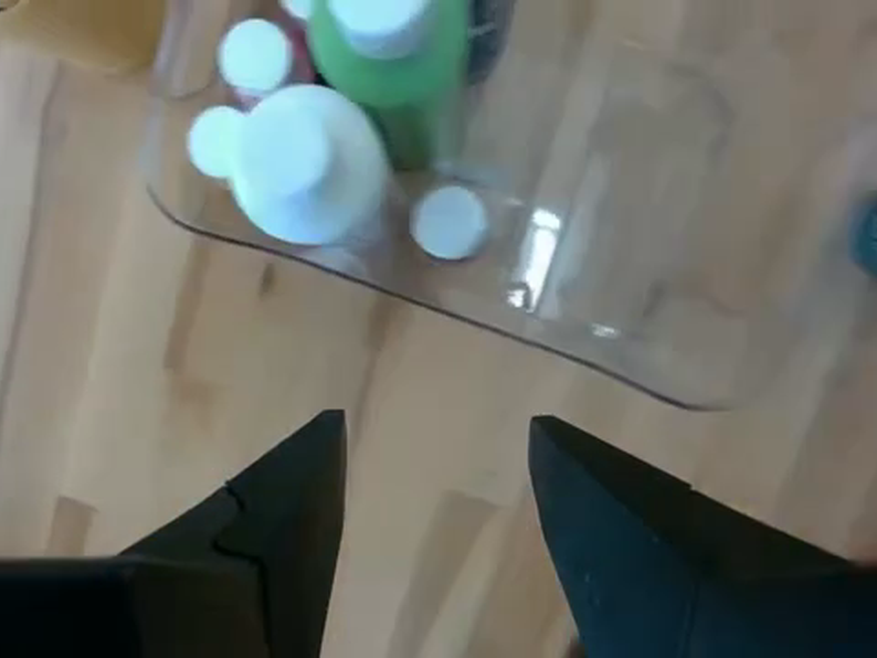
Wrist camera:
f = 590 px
the green bottle at x=390, y=83 distance from lens - 18.0cm
horizontal and vertical fingertip correction for the green bottle at x=390, y=83 - left: 0.9cm; up: 6.6cm
